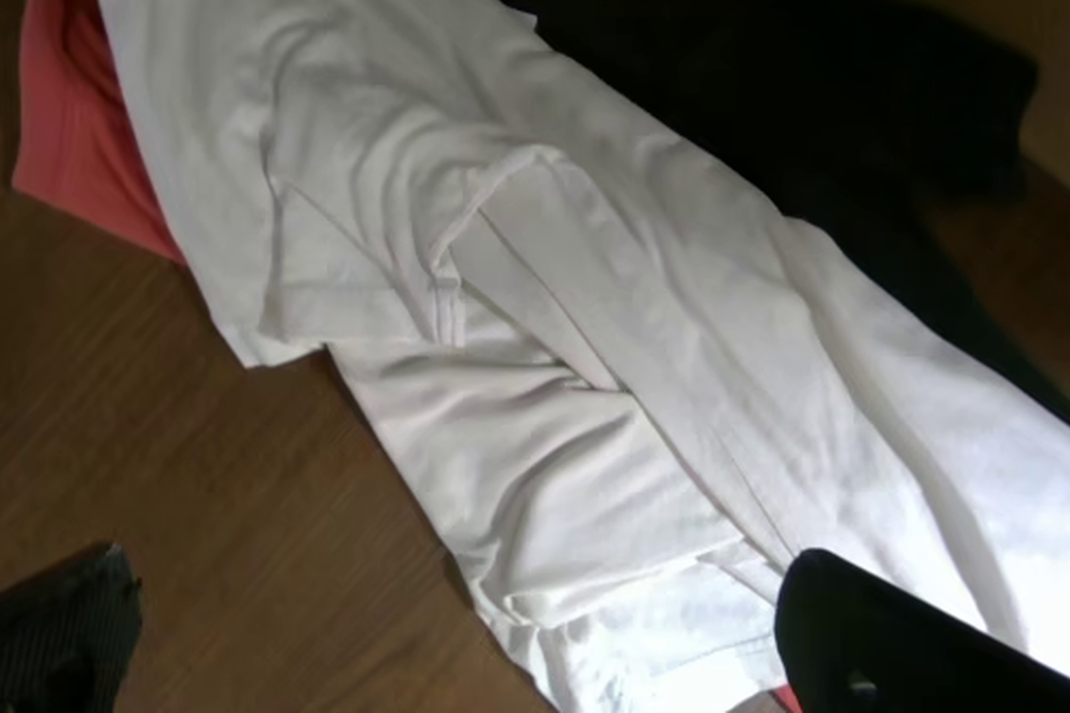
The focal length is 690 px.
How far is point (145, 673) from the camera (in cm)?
28.3
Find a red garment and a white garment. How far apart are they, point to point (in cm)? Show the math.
Red garment: pixel (77, 170), depth ≈ 28.8 cm
White garment: pixel (667, 408), depth ≈ 27.9 cm
Gap across the image ≈ 26.4 cm
Depth gap = 28.8 - 27.9 = 0.9 cm
Total distance = √(gap across the image² + depth gap²) = √(26.4² + 0.9²) = 26.4 cm
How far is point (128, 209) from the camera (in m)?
0.29
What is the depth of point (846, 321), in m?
0.29
